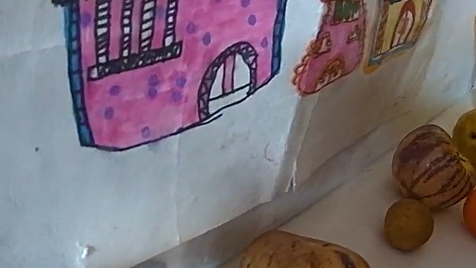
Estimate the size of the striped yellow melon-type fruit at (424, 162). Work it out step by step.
Actual size ≈ 4.9 cm
Opposite edges: (404, 137), (455, 203)
Size in the image = √((455 − 404)² + (203 − 137)²) = 83 px
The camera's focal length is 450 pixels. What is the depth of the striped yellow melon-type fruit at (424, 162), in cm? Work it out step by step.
Distance = focal length × actual size / size in the image = 450 × 4.9 / 83 = 26.6 cm
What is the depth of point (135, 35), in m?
0.101
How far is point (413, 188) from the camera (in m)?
0.252
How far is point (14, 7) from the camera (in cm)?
7.4
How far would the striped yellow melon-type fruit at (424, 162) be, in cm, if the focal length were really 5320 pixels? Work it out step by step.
Distance = focal length × actual size / size in the image = 5320 × 4.9 / 83 = 314.1 cm
